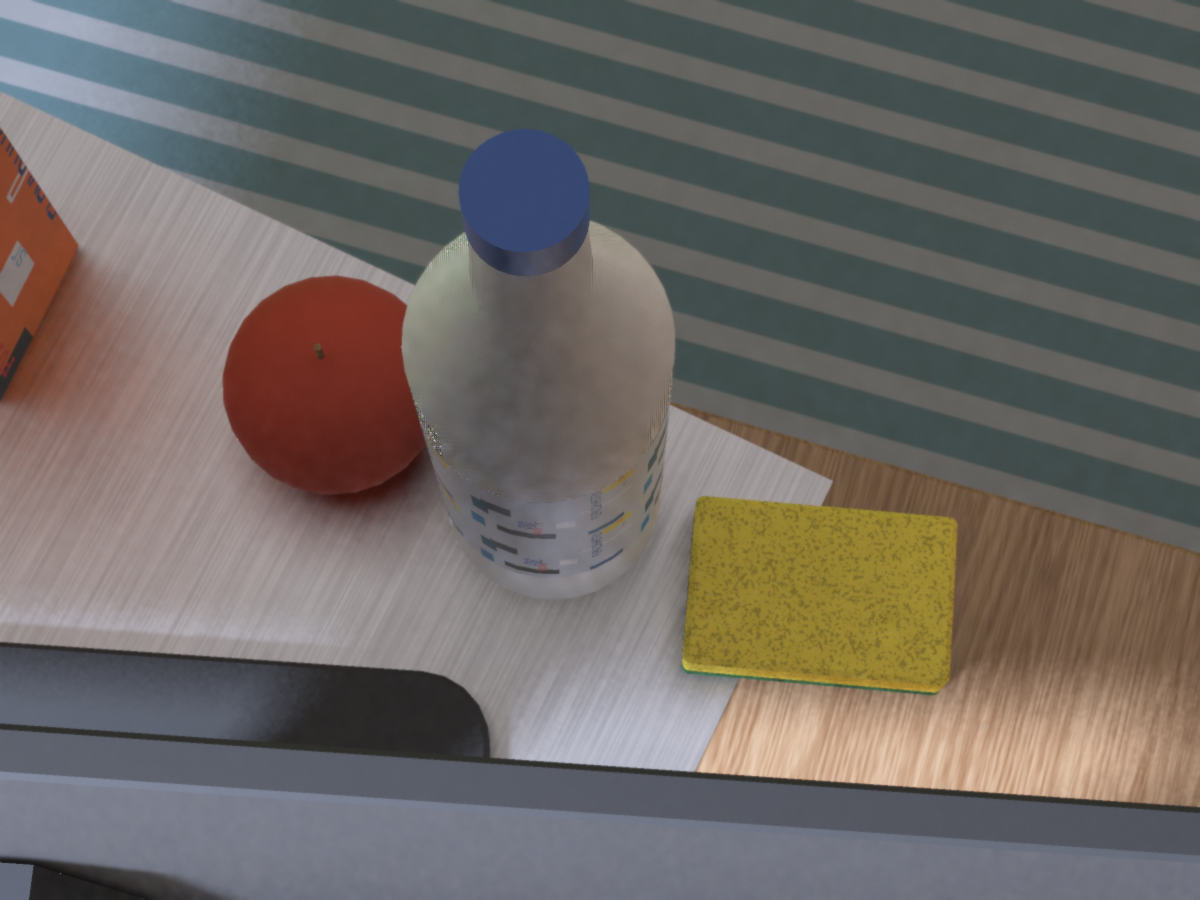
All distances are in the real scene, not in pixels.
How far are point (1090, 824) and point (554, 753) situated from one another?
47.6 centimetres

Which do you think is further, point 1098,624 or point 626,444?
point 1098,624

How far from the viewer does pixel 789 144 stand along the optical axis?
1.82 meters

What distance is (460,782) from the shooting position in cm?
32.7

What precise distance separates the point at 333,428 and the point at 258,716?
10.7 cm

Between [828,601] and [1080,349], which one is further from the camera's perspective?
[1080,349]

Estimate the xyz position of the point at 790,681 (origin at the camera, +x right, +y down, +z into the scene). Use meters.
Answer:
(0.066, 0.080, 0.793)

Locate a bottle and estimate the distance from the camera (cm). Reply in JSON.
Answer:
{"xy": [541, 375], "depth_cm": 59.2}

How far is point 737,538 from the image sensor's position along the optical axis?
0.78 meters

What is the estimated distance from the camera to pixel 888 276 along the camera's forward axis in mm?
1791

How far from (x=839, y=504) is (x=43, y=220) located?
0.973 feet

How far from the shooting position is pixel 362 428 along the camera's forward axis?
757 mm

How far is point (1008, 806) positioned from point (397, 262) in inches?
58.98

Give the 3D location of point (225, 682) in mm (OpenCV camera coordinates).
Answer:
(-129, 80, 787)

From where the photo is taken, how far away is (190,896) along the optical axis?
24.60 inches

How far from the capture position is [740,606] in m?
0.78

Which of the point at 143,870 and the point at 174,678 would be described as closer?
the point at 143,870

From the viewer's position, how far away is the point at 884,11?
1.85 m
